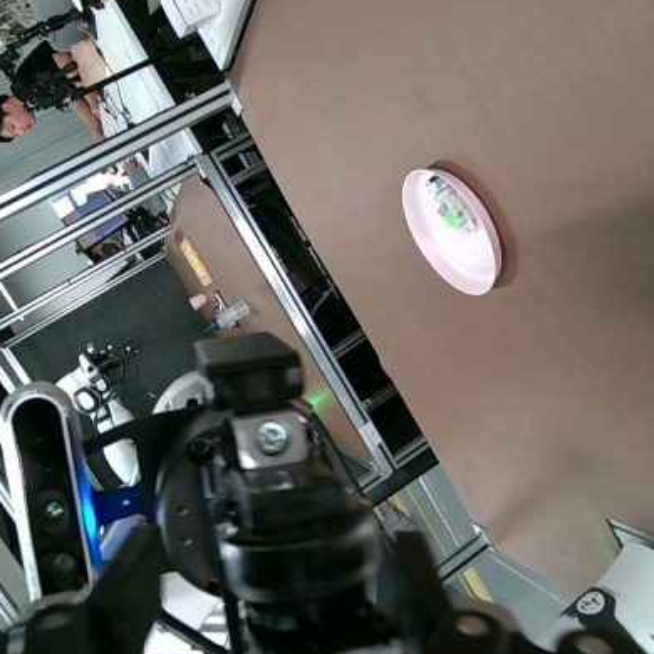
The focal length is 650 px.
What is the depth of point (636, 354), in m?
0.680
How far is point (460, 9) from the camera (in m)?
0.633
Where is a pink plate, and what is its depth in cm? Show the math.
Location: (461, 249)
Edge pixels: (414, 172), (492, 288)
Size in the image = √((492 - 414)² + (288 - 172)²) = 140 px
True size ≈ 18.1 cm
Depth = focal length · true size / size in the image = 650 · 18.1 / 140 = 84.0 cm
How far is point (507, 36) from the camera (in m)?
0.597
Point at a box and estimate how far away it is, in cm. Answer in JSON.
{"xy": [190, 4], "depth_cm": 119.5}
